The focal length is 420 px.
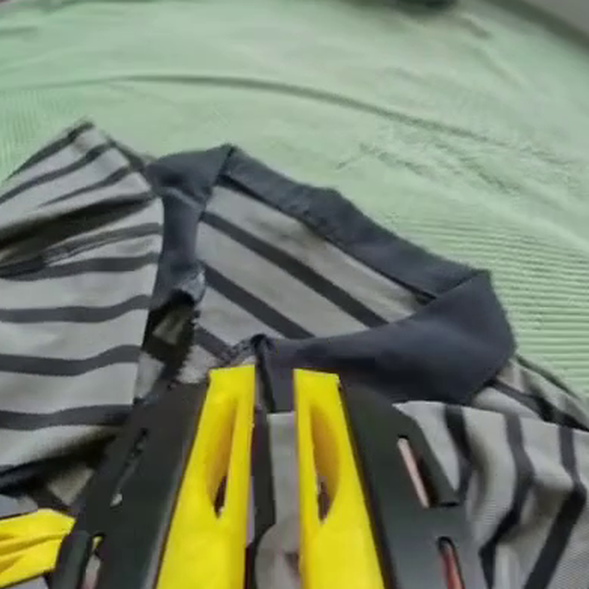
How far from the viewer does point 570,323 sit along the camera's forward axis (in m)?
0.290

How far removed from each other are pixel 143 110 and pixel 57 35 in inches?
13.25

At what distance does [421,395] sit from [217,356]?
4.85 inches

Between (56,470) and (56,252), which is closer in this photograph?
(56,470)

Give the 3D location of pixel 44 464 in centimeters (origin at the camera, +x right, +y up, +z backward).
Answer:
(-14.2, -8.9, -19.8)

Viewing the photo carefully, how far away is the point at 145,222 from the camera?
28.7cm

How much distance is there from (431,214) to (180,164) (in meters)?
0.203

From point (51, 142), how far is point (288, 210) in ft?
0.737

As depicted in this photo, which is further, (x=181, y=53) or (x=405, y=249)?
(x=181, y=53)

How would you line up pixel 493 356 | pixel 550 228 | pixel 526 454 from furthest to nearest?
1. pixel 550 228
2. pixel 493 356
3. pixel 526 454

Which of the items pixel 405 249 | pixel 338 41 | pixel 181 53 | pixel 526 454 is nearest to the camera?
pixel 526 454

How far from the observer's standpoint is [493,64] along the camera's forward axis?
603 millimetres

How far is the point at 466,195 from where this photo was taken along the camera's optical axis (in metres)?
0.367

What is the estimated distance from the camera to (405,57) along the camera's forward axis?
0.562 metres

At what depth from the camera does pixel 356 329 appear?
10.54 inches

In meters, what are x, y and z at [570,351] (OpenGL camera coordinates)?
(0.205, -0.033, -0.274)

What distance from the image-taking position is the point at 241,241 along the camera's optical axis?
11.57 inches

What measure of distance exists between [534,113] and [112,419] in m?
0.617

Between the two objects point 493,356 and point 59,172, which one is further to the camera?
point 59,172

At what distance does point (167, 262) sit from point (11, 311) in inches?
4.40

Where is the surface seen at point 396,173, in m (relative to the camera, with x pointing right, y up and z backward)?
(0.090, 0.109, -0.371)

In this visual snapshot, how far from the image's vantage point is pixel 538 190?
402mm

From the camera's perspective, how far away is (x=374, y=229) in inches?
11.86
